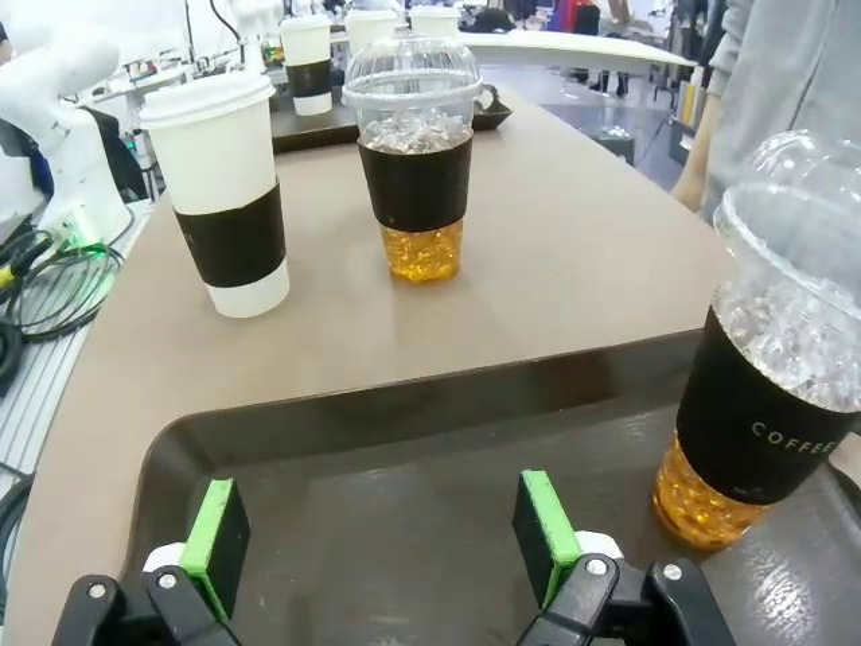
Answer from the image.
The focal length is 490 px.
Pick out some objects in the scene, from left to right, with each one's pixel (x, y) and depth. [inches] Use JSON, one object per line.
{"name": "white paper cup", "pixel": [211, 137], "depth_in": 9.7}
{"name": "dark brown tray", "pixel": [291, 132], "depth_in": 26.5}
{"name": "white paper cup", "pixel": [306, 41], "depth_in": 25.4}
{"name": "white paper cup", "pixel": [362, 27], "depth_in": 25.6}
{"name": "dark brown tray", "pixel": [380, 516], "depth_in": 8.5}
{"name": "clear plastic cup", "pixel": [412, 97], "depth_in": 9.9}
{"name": "white paper cup", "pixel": [427, 20], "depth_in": 27.2}
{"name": "clear plastic cup", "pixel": [774, 386], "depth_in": 4.8}

